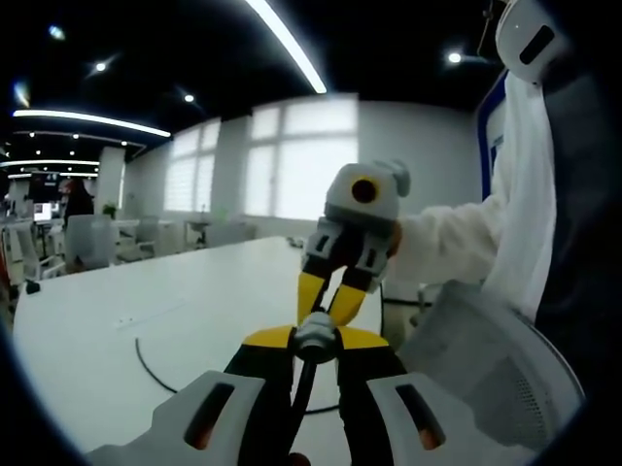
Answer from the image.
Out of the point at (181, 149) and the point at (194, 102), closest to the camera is the point at (194, 102).
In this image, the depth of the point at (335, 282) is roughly ninety-one centimetres.
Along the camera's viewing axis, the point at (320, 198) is two hundred forty-eight centimetres out.
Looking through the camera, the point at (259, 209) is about two hundred seventy-three centimetres away.
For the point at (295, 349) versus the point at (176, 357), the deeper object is the point at (176, 357).
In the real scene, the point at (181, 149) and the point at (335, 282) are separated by three hundred ninety-three centimetres, point to point.
